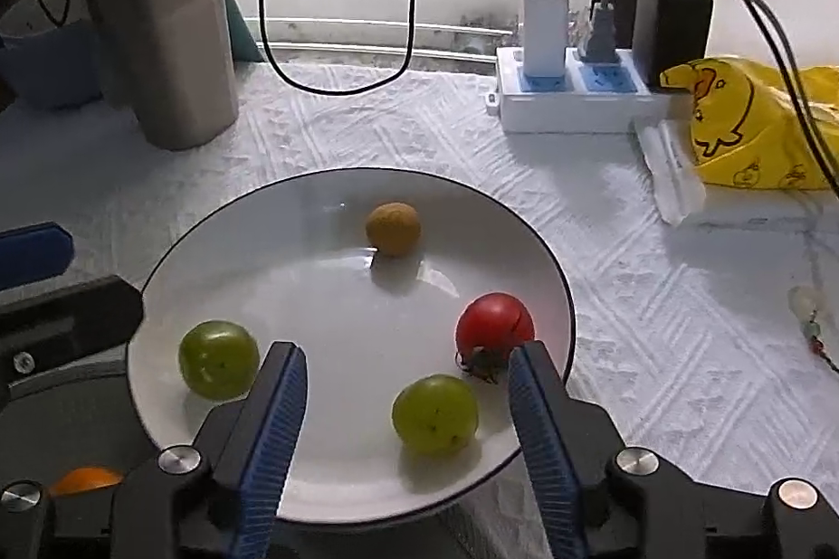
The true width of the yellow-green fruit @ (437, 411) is 2.9 centimetres.
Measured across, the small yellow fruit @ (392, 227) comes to 2.5 centimetres.
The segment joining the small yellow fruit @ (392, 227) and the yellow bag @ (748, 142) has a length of 18.2 centimetres.
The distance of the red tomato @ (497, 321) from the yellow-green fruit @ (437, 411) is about 4.1 centimetres.
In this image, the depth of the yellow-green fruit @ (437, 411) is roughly 17.4 centimetres.
